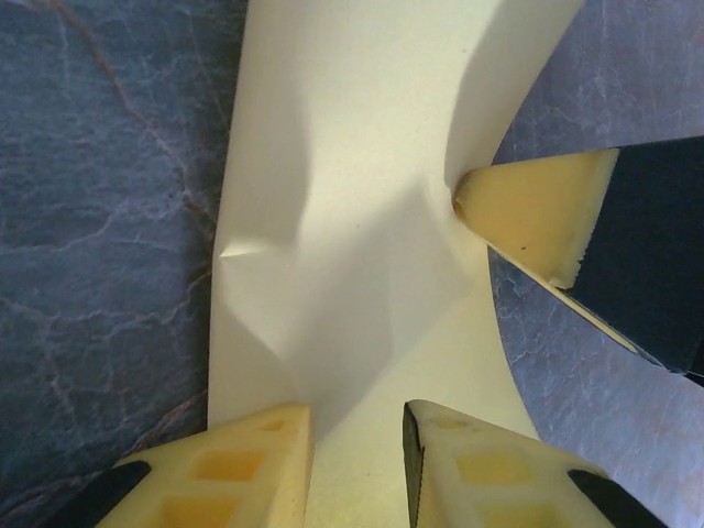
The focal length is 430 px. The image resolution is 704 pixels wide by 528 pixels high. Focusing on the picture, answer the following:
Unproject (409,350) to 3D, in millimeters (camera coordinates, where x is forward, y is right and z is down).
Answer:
(115, 17, 23)

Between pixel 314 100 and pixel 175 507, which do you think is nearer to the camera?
pixel 175 507

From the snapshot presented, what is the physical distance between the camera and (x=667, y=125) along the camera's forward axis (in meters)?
0.263

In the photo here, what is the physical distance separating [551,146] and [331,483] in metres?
0.143

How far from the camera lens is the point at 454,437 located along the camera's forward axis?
0.071 meters

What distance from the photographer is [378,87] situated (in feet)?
0.320

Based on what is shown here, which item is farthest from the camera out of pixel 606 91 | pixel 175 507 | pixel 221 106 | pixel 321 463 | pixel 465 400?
pixel 606 91

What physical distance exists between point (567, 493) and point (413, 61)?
0.305ft

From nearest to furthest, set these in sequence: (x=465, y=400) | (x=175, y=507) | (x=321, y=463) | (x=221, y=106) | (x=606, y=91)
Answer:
(x=175, y=507) < (x=221, y=106) < (x=321, y=463) < (x=465, y=400) < (x=606, y=91)

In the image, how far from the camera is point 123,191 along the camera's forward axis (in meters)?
0.071

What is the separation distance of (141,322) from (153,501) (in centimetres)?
3.0

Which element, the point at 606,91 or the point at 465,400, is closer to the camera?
the point at 465,400

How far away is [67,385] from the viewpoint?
6.8 cm

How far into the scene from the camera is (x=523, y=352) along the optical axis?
16.5 cm

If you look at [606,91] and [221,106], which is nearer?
[221,106]

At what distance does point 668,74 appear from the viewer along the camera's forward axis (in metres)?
0.257

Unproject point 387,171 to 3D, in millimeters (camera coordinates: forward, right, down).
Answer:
(102, 10, -22)

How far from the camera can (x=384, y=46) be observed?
0.318 ft

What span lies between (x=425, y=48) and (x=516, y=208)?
1.81 inches

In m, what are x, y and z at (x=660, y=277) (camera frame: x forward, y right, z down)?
(0.097, 0.071, 0.003)

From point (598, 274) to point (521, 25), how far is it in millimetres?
90

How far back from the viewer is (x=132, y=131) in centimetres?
7.1
